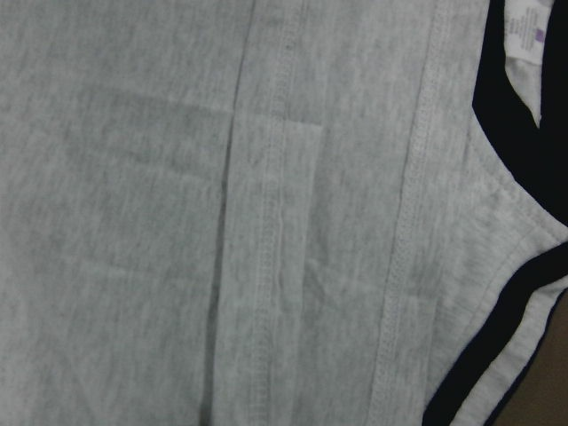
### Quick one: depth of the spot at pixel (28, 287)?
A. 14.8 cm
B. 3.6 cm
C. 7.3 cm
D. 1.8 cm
A. 14.8 cm

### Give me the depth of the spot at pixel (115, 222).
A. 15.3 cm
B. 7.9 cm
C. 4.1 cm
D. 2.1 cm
A. 15.3 cm

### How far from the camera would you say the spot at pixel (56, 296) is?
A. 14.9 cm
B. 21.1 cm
A. 14.9 cm

